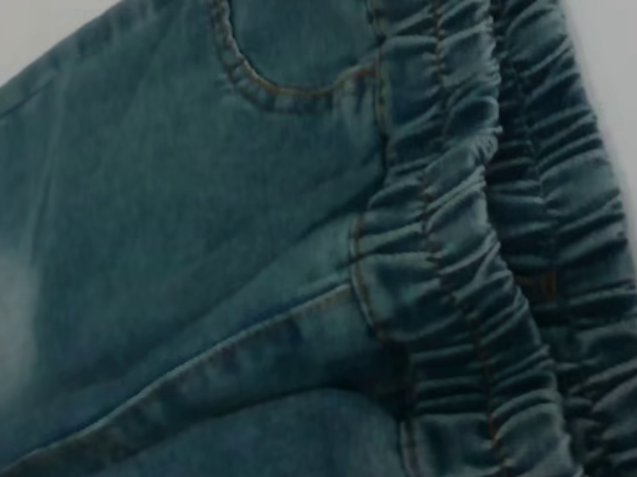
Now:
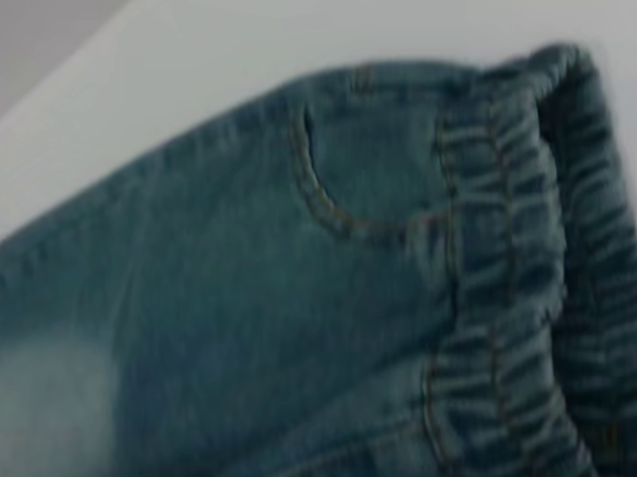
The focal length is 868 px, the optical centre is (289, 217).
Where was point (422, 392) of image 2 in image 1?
[349, 253]
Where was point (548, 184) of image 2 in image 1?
[480, 14]
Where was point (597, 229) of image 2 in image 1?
[534, 64]
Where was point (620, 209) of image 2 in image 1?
[558, 40]
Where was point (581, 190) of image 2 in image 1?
[517, 24]
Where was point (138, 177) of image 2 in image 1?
[52, 70]
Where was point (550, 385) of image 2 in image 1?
[483, 227]
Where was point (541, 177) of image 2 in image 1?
[472, 7]
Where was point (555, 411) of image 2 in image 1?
[489, 255]
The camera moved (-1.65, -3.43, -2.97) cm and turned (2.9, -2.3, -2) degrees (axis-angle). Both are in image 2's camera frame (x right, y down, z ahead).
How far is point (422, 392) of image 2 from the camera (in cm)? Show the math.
Same point in image 1: (349, 253)
Lens distortion: small
With the camera's turn undone = (349, 253) rotated by (-2.9, 2.3, 2) degrees = (382, 300)
Disparity in y = 300 - 392 = -92 px
Pixels from centre = 300 - 217 = 83 px
Depth = (focal length × move down - pixels from centre × move ahead) / disparity = (868 × (-3.43) - 83 × (-2.97)) / (-92) = (-2977.24 - (-246.51)) / (-92) = -2730.73 / (-92) = 29.7 cm
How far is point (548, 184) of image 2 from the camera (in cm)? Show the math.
Same point in image 1: (480, 14)
Lens distortion: small
With the camera's turn undone = (480, 14) rotated by (-2.9, 2.3, 2) degrees = (521, 65)
Disparity in y = 65 - 184 = -119 px
Pixels from centre = 65 - 217 = -152 px
Depth = (focal length × move down - pixels from centre × move ahead) / disparity = (868 × (-3.43) - (-152) × (-2.97)) / (-119) = (-2977.24 - 451.44) / (-119) = -3428.68 / (-119) = 28.8 cm
